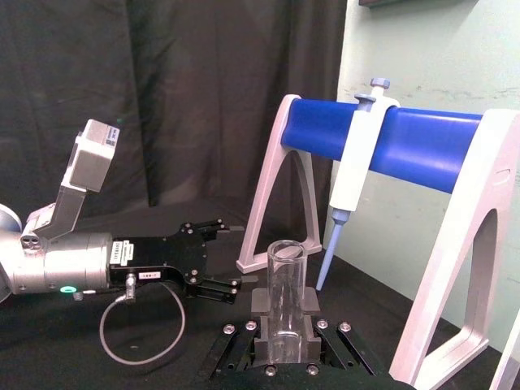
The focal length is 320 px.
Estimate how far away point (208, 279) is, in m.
0.34
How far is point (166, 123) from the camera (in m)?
0.73
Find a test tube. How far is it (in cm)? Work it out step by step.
Position in the image: (286, 253)
Endpoints: (269, 301), (302, 301)
Size in pixels = 302 - 269 = 33 px
Physical size ≈ 1.5 cm
Depth = focal length · physical size / size in pixels = 320 · 1.5 / 33 = 14.5 cm
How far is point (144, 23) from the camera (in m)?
0.63
